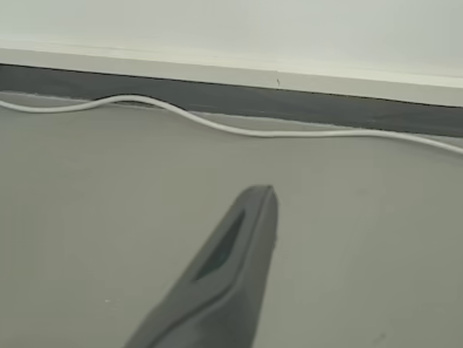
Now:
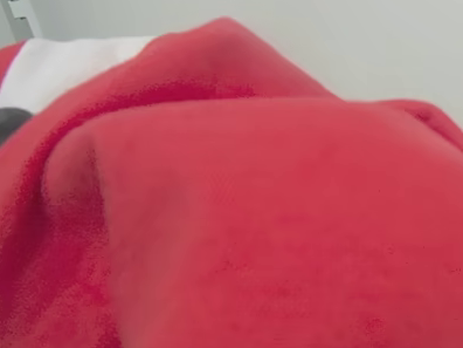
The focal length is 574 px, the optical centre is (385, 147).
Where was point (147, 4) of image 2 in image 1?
out of view
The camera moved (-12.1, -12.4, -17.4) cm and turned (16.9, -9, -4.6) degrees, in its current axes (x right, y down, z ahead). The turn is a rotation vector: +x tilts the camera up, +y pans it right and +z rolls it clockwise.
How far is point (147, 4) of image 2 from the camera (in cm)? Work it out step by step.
Match in image 1: out of view, so can't triangulate
Depth by eye ≈ 76.6 cm
